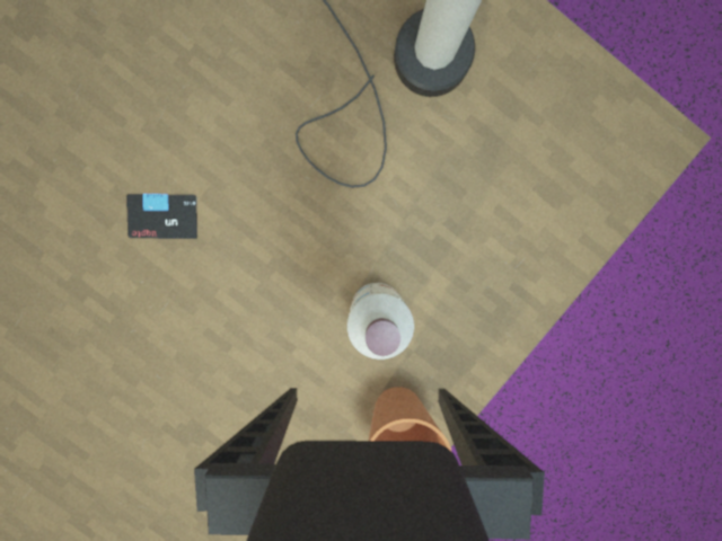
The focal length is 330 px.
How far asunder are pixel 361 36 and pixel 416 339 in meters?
0.368

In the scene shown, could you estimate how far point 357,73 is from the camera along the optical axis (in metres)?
0.390

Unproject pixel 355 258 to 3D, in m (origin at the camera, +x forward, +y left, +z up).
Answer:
(0.407, 0.006, 0.015)

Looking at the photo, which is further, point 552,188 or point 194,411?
point 194,411

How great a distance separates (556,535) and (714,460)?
732 mm

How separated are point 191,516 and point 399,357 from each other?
347mm

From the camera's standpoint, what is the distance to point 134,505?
43.5 cm

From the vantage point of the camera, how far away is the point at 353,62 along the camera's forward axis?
389 mm

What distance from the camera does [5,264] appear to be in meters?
0.412

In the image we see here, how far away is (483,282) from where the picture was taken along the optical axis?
16.05 inches

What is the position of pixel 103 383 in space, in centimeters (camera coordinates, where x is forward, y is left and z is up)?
(42.3, 32.9, -14.5)

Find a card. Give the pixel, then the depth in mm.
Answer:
[161, 215], 405 mm

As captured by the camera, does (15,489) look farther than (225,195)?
Yes

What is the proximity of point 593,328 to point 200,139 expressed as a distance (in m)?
1.547

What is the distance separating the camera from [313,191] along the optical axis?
40.1 cm

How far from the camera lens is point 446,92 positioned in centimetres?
38.7

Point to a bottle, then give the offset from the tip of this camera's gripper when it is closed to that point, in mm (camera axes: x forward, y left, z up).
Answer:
(380, 326), offset (117, -13, 13)

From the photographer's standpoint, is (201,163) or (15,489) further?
(15,489)

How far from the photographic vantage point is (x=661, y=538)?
142.4 cm
